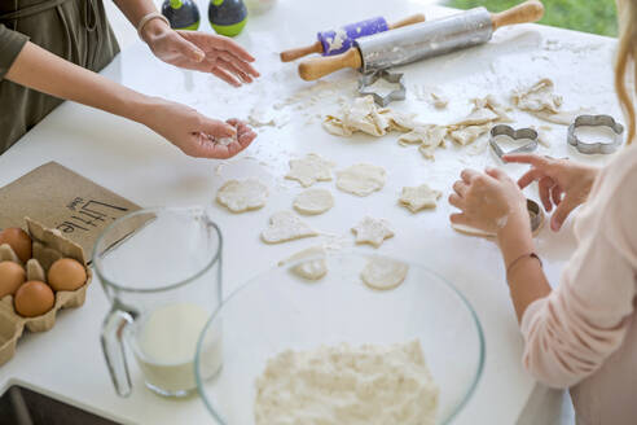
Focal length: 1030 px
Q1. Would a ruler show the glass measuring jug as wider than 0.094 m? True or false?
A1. true

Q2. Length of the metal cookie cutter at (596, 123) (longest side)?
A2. 0.07 m

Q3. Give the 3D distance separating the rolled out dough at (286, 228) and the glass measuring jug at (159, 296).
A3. 0.28 m

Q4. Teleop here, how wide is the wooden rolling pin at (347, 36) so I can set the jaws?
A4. 0.04 m

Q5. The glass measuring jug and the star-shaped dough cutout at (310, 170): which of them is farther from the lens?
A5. the star-shaped dough cutout

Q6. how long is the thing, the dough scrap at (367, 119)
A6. 0.12 m

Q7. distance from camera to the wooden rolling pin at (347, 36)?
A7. 1.61 m

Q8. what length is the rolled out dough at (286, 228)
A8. 0.06 m

